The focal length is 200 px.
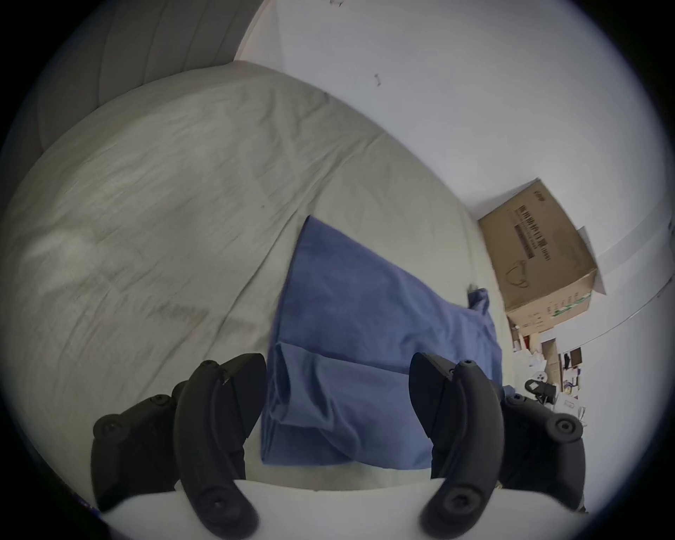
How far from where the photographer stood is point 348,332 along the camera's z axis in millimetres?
212

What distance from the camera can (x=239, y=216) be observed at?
202 millimetres

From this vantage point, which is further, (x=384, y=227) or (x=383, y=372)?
(x=384, y=227)

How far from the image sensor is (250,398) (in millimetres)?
81

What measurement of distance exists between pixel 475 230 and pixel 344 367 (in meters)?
0.971

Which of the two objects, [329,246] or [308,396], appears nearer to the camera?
[308,396]

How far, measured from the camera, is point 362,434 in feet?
0.533

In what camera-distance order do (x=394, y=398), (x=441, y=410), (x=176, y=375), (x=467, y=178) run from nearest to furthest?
(x=441, y=410) → (x=176, y=375) → (x=394, y=398) → (x=467, y=178)

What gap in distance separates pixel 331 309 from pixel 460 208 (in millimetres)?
910

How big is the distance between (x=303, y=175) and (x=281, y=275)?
0.174 meters

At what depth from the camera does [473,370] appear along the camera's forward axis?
2.46 inches

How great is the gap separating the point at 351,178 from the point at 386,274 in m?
0.203

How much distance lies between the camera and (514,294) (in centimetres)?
65.2

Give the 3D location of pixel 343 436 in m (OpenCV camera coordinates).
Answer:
(0.006, 0.162, 0.152)

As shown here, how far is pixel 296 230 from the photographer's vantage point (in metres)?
0.236

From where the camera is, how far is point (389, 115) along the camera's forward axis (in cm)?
65.7

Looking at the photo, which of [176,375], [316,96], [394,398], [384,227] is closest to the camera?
[176,375]

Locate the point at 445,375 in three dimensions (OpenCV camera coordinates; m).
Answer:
(0.046, 0.045, 0.070)

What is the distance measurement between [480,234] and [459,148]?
1.504 ft

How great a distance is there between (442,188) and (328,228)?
2.496 feet

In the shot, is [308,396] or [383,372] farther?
[383,372]

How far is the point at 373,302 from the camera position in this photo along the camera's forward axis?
0.251 meters

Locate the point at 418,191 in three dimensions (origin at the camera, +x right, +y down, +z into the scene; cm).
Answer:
(24.1, -23.7, 53.5)
